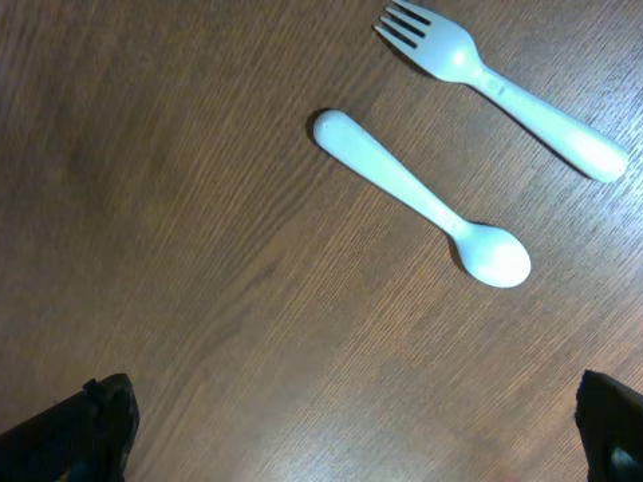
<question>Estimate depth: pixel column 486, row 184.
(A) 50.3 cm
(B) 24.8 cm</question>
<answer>(B)</answer>
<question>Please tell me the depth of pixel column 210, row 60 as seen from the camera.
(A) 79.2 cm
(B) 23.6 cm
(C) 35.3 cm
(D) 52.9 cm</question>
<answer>(B)</answer>
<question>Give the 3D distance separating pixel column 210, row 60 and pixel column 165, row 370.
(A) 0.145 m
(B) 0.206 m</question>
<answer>(B)</answer>
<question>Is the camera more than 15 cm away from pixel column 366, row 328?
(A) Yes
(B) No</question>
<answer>(A)</answer>
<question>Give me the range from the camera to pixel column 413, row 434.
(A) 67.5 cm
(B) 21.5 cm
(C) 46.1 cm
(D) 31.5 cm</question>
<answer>(D)</answer>
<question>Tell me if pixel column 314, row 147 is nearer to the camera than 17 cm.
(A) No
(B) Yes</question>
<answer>(A)</answer>
